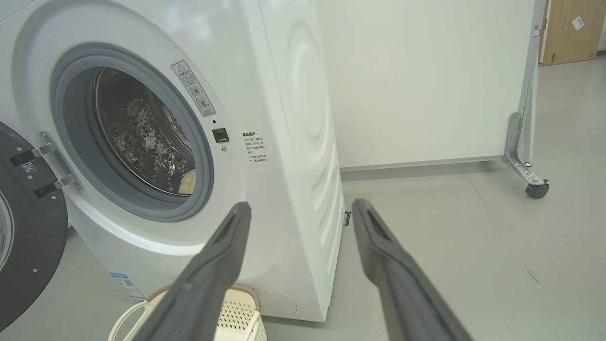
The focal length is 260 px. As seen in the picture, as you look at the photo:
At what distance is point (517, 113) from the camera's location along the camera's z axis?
86.4 centimetres

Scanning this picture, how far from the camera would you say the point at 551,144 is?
106.0 cm

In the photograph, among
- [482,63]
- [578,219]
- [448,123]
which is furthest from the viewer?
[448,123]

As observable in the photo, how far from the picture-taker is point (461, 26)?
78.0 centimetres

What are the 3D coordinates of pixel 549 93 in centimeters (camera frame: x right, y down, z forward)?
(158.3, -49.6, 160.9)

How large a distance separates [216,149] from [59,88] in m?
0.294

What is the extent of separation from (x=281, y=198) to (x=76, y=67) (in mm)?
384

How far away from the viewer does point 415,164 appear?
1.021 m

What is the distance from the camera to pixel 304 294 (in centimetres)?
50.9

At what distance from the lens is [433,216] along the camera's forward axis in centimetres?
82.4

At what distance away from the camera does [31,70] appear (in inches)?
16.23

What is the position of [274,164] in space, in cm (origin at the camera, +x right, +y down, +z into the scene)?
(-4.1, -0.9, 37.2)

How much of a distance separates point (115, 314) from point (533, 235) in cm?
118.9

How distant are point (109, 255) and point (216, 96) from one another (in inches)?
21.98

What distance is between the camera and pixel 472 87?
85.3cm

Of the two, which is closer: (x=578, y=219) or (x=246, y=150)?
(x=246, y=150)

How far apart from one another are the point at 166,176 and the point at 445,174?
987 mm

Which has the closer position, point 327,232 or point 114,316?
point 327,232

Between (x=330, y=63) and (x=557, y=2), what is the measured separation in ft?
8.074

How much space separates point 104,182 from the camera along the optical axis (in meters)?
0.516

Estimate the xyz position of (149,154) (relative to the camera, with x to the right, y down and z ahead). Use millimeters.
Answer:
(-395, -41, 657)

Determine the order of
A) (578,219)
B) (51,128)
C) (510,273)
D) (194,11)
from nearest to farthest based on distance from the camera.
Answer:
1. (194,11)
2. (51,128)
3. (510,273)
4. (578,219)

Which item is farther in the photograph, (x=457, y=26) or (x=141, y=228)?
(x=457, y=26)
